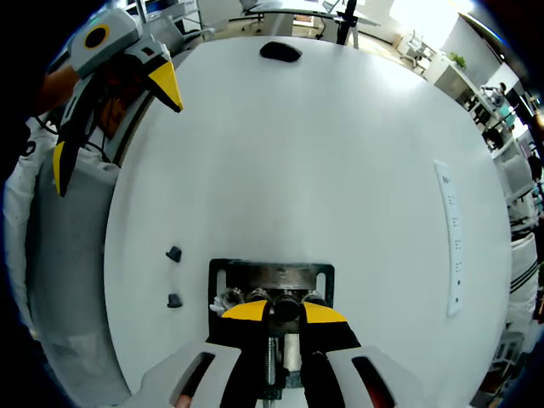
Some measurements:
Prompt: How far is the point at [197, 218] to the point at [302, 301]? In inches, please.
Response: They're about 6 inches apart.

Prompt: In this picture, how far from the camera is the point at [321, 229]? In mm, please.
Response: 205 millimeters from the camera.

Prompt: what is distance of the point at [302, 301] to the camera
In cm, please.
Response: I'd say 13 centimeters.

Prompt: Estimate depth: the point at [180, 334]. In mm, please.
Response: Roughly 164 millimeters.

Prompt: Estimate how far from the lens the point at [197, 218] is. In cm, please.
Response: Close to 20 centimeters.

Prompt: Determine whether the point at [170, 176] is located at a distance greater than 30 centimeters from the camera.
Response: no

